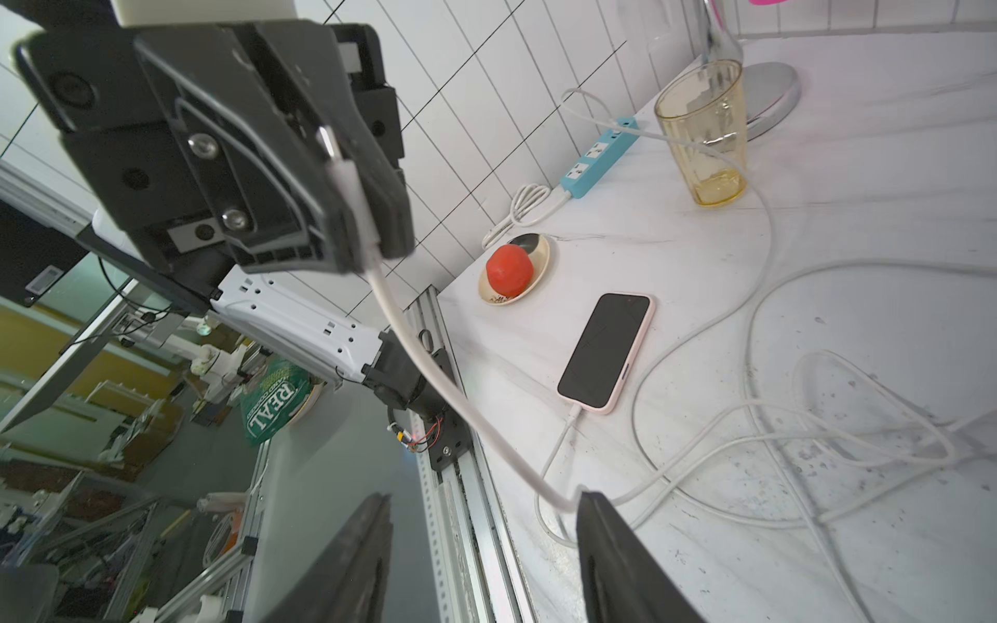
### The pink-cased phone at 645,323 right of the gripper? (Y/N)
Y.

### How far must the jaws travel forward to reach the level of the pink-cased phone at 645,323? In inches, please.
Close to 12.1in.

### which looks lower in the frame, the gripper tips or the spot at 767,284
The gripper tips are lower in the frame.

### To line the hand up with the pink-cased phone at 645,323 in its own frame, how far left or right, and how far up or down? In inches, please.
You'd move 7.5in right and 4.3in down.

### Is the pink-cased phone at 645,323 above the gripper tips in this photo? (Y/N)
Y.

